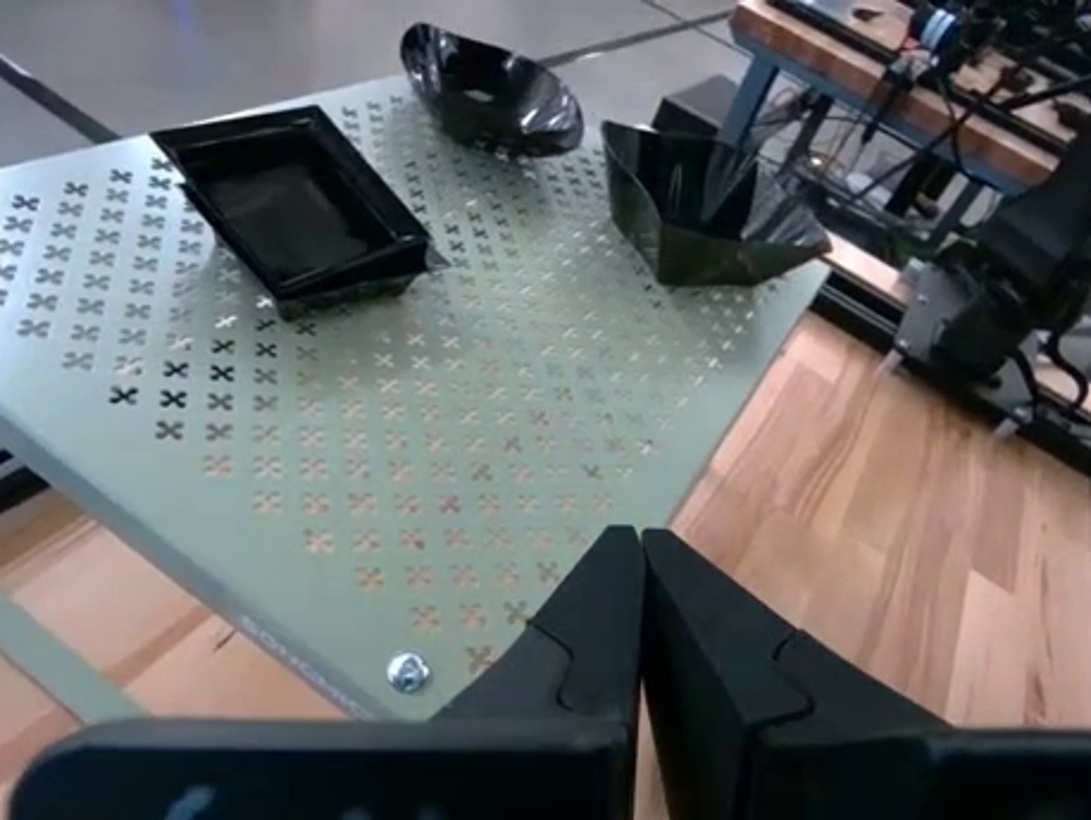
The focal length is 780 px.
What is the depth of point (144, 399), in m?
0.191
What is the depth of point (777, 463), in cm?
50.6
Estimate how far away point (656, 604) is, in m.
0.086
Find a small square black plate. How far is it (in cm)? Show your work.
Pixel: (301, 206)
Edges: (232, 120), (372, 294)
Span in the image = sqrt((372 - 232)**2 + (294 - 120)**2) = 223 px
Real span ~ 7.3 cm
Distance from the camera = focal length * real span / span in the image = 780 * 7.3 / 223 = 25.5 cm
